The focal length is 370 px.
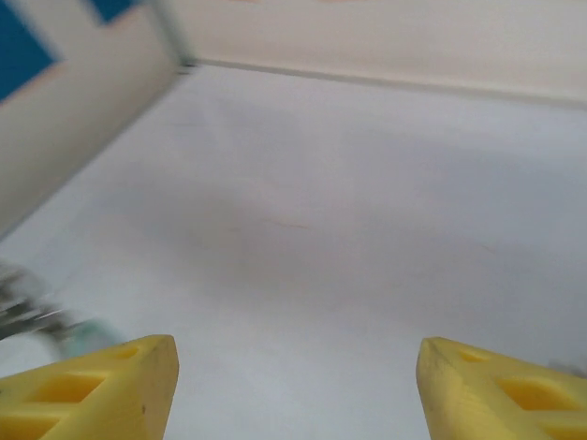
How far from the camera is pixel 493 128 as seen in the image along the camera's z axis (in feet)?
1.529

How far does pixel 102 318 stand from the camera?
44.5 cm

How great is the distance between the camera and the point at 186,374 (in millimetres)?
372

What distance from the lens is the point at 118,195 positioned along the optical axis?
0.586 meters

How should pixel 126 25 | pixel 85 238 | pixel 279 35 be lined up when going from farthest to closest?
pixel 126 25
pixel 279 35
pixel 85 238

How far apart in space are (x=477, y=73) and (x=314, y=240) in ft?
1.140

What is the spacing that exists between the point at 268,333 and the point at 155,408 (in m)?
0.304

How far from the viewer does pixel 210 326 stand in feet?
1.308

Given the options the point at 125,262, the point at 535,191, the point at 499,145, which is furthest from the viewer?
the point at 125,262

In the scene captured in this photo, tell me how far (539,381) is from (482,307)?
301mm

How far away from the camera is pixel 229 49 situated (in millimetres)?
789

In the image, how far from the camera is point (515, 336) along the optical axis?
1.036 ft

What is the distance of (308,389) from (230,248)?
0.196m

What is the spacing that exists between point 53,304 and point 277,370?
1.075ft

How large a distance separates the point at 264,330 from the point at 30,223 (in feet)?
1.564

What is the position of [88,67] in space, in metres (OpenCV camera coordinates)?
(-0.404, -0.300, 0.718)

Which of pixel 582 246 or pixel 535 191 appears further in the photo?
pixel 535 191

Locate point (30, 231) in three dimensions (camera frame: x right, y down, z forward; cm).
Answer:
(-42.6, 1.9, 58.9)

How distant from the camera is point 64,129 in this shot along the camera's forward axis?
28.28 inches

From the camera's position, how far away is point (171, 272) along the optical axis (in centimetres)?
45.8

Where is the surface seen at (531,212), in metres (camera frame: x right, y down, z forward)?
(0.248, -0.007, 0.382)

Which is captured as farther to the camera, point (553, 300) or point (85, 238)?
point (85, 238)

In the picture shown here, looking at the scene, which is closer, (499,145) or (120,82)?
(499,145)
